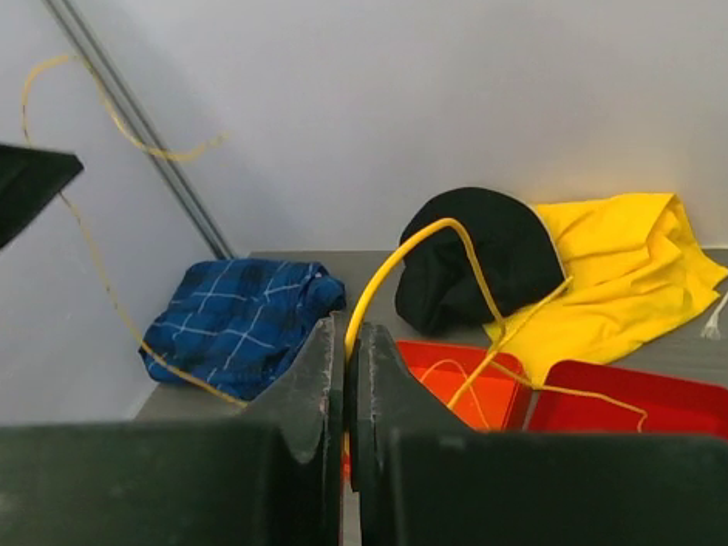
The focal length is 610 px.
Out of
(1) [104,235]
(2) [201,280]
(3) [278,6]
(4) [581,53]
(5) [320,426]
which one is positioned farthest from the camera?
(2) [201,280]

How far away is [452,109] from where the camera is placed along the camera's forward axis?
779 millimetres

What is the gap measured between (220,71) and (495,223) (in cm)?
45.4

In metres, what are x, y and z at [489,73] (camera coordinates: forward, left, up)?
(0.724, -0.151, 0.240)

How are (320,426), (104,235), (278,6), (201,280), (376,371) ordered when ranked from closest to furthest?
(320,426) < (376,371) < (278,6) < (104,235) < (201,280)

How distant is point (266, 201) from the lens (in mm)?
1054

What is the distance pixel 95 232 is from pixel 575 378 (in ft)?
2.434

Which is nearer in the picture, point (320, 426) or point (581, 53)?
point (320, 426)

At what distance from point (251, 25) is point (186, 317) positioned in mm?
467

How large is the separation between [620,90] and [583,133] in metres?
0.071

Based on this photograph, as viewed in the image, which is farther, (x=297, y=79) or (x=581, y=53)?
(x=297, y=79)

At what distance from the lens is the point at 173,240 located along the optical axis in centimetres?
109.3

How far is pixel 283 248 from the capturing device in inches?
44.59

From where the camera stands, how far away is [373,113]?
32.75 inches

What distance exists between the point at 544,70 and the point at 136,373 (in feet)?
2.573

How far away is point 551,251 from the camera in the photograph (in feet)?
2.381

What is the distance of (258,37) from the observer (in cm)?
81.2

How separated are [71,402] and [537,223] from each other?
737 mm

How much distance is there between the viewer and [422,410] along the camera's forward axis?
8.9cm

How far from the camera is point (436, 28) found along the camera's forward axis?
709mm

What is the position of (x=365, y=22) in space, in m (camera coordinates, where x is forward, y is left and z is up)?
(0.737, -0.002, 0.308)

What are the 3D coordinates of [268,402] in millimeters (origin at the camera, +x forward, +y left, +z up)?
(93, 15, -20)

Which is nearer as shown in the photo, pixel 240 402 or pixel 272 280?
pixel 240 402
